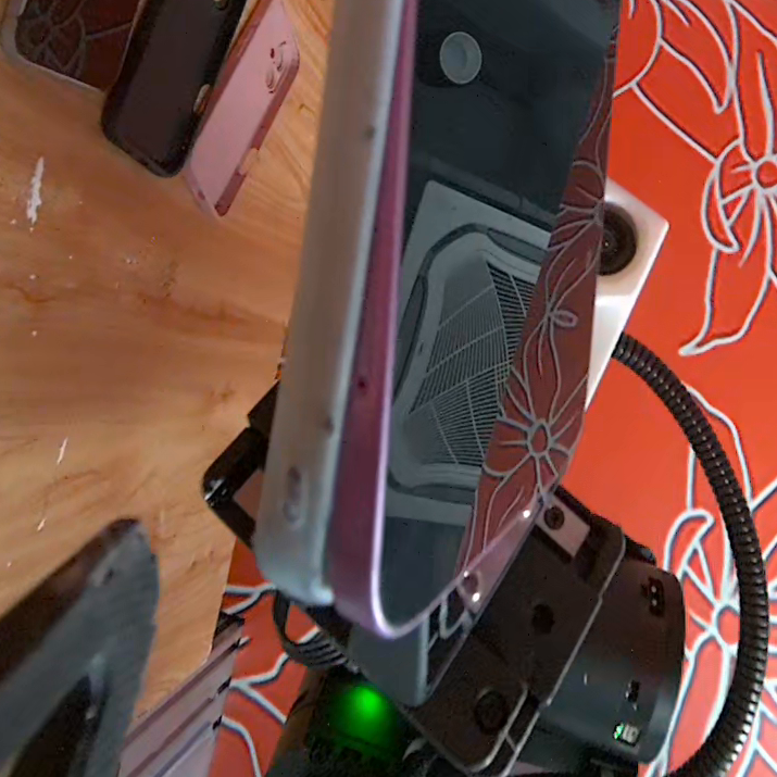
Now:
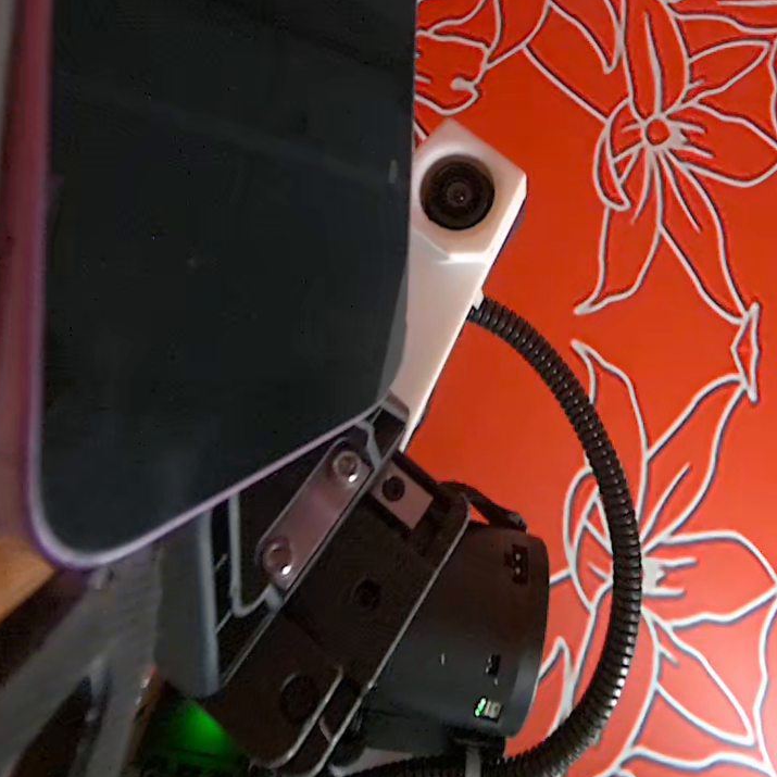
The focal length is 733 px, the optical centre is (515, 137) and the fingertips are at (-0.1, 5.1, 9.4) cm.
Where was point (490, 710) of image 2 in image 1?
[628, 734]
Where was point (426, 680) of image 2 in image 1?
[571, 699]
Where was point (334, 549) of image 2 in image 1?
[510, 574]
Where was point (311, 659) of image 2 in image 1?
[499, 675]
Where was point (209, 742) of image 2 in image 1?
[369, 731]
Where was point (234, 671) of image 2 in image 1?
[436, 684]
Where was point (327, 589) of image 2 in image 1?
[506, 611]
